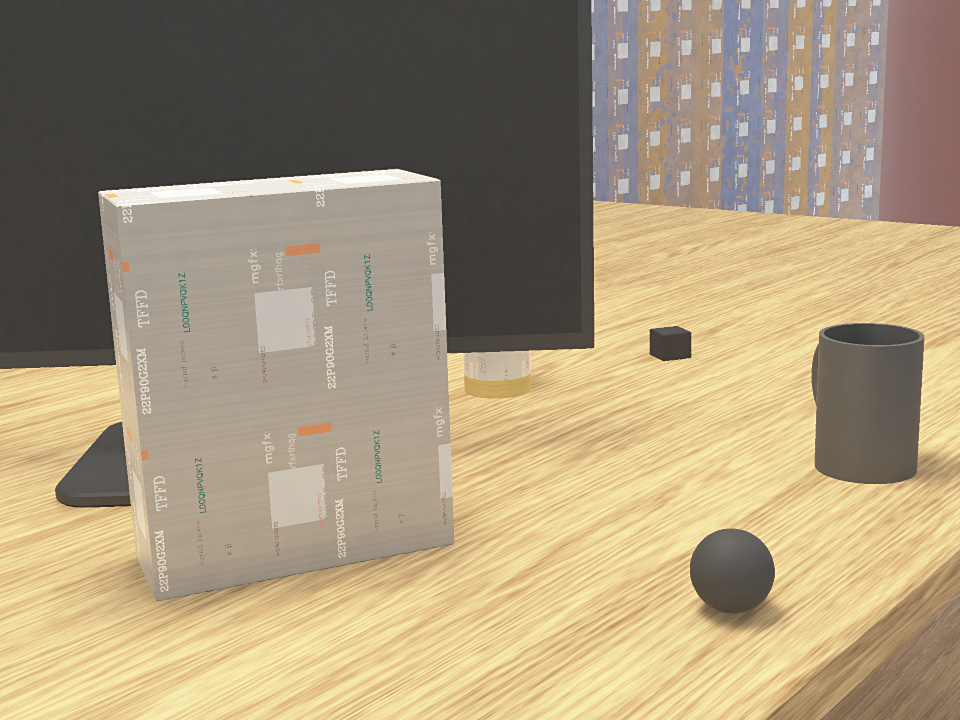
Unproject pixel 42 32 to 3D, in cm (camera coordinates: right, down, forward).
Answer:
(-28.5, -21.3, 84.0)

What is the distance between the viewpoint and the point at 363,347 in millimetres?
710

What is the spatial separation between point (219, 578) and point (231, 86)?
33.4 cm

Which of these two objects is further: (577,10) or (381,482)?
(577,10)

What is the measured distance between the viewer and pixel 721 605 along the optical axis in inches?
25.46

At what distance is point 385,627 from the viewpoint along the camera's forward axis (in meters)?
0.657

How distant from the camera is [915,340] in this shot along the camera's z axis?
2.706 feet

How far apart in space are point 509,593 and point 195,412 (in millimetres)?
193

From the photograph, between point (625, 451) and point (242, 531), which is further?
point (625, 451)

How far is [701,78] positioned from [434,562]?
4.662m

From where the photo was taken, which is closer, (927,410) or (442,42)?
(442,42)

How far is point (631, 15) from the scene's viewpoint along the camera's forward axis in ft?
15.931

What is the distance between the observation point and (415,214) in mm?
705

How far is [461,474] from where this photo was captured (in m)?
0.879

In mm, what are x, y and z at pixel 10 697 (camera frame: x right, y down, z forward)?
(-218, 156, 598)

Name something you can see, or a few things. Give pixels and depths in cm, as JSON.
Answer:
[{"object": "ball", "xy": [732, 570], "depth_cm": 63.9}, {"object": "box", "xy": [280, 374], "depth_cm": 69.4}]

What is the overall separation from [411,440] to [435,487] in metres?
0.033

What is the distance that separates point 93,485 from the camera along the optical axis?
0.850 m
